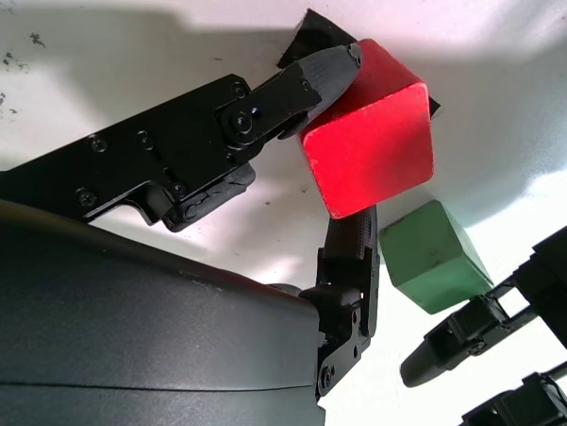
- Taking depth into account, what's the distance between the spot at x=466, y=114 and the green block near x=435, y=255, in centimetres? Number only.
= 7.8
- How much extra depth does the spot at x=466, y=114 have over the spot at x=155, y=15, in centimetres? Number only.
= 3.3
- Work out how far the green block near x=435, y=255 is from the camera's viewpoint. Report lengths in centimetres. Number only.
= 21.0
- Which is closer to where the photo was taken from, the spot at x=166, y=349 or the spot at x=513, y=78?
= spot at x=166, y=349
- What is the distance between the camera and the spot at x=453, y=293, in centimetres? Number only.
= 22.5
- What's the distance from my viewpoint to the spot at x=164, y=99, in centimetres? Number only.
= 18.5
